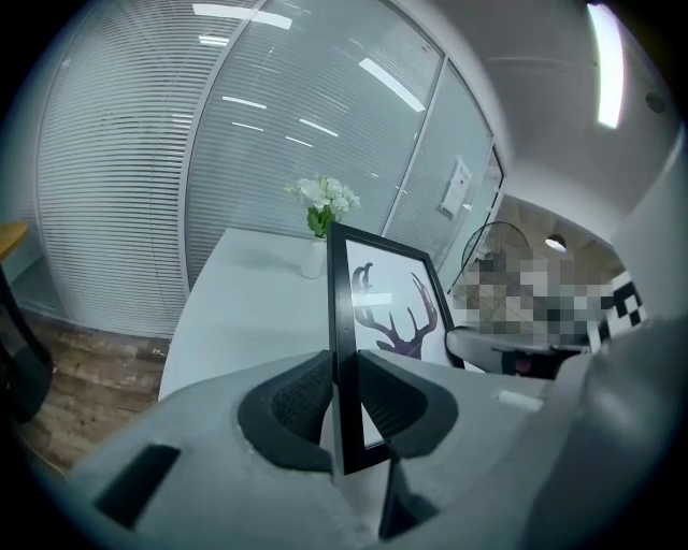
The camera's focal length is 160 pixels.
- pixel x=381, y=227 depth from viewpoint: 101.3 cm
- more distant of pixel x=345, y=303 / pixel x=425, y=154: Pixel x=425, y=154
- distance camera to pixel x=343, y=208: 34.3 cm
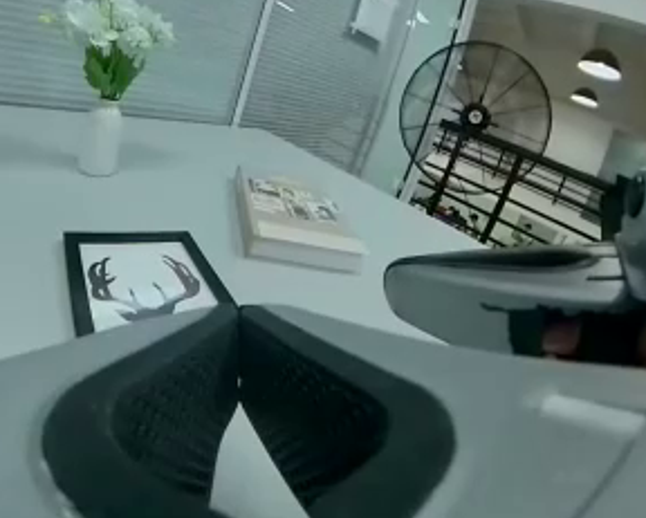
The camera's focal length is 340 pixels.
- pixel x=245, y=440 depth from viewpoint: 24.0 cm
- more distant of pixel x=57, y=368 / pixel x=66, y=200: Pixel x=66, y=200
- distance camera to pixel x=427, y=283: 15.4 cm
